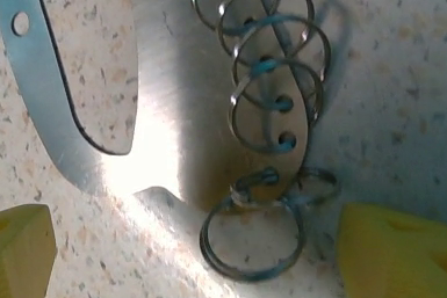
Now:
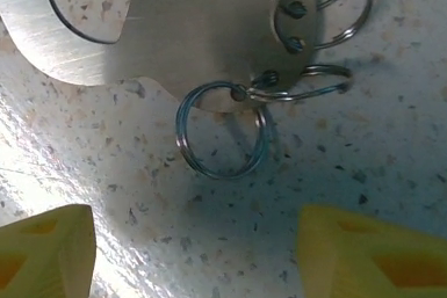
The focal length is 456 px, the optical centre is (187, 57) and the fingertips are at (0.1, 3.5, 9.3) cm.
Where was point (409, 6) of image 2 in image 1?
[421, 75]
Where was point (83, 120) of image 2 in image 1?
[124, 233]
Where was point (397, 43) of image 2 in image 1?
[418, 118]
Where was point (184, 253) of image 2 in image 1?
out of view
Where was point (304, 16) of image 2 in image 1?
[293, 109]
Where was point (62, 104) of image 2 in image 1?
[106, 220]
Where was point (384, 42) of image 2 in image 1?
[403, 118]
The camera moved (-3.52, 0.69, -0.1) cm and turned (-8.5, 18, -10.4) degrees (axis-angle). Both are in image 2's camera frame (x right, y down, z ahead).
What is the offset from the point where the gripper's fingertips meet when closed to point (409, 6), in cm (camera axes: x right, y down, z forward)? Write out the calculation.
Match in image 1: (421, 75)
Lens distortion: small
Without the rotation = (421, 75) rotated by (8.5, -18, 10.4) degrees = (261, 34)
Shift in x = 261 - 409 = -148 px
Pixels from centre = 261 - 187 = 74 px
Depth = (focal length × move right - pixels from centre × move ahead) / shift = (456 × (-3.52) - 74 × (-0.1)) / (-148) = (-1605.12 - (-7.4)) / (-148) = -1597.72 / (-148) = 10.8 cm
Right of the camera = (x - centre x) × depth / focal length = (409 - 187) × 10.8 / 456 = 5.3 cm
Down from the camera = (y - centre y) × depth / focal length = (6 - 57) × 10.8 / 456 = -1.2 cm
From the fingertips = (right, down, depth) - fingertips = (5.3, -1.2, 10.8) - (0.1, 3.5, 9.3) = (5.2, -4.7, 1.5) cm
Between the fingers? no
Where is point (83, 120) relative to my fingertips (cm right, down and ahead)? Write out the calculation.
Match in image 1: (124, 233)
Lens distortion: small
Without the rotation = (124, 233) rotated by (8.5, -18, 10.4) degrees = (-55, 145)
Shift in x = -55 - 83 = -138 px
Pixels from centre = -55 - 187 = -242 px
Depth = (focal length × move right - pixels from centre × move ahead) / shift = (456 × (-3.52) - (-242) × (-0.1)) / (-138) = (-1605.12 - 24.2) / (-138) = -1629.32 / (-138) = 11.8 cm
Right of the camera = (x - centre x) × depth / focal length = (83 - 187) × 11.8 / 456 = -2.7 cm
Down from the camera = (y - centre y) × depth / focal length = (120 - 57) × 11.8 / 456 = 1.6 cm
From the fingertips = (right, down, depth) - fingertips = (-2.7, 1.6, 11.8) - (0.1, 3.5, 9.3) = (-2.8, -1.9, 2.5) cm
Between the fingers? no
